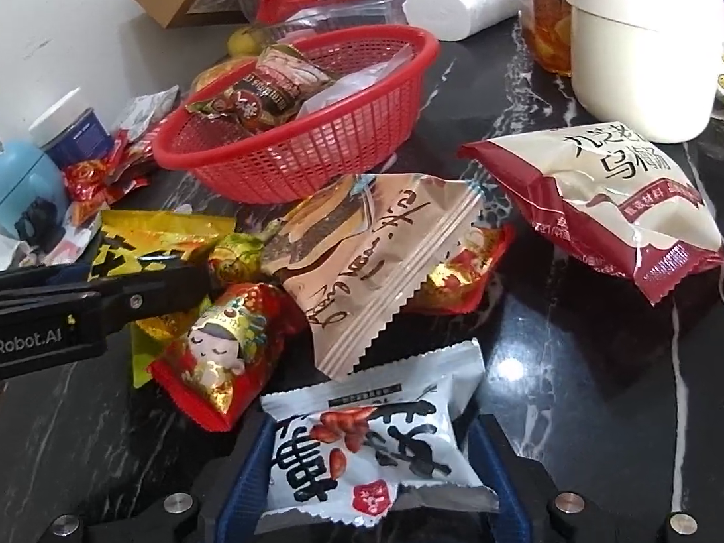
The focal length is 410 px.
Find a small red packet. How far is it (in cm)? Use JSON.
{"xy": [215, 369], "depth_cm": 12.7}
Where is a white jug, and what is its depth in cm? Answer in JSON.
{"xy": [649, 67], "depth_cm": 14.6}
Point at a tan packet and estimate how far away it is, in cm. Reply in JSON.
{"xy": [355, 249], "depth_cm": 12.5}
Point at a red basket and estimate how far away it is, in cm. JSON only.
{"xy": [277, 166], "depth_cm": 17.3}
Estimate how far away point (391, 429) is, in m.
0.102
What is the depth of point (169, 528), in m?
0.065
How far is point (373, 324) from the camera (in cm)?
10.9
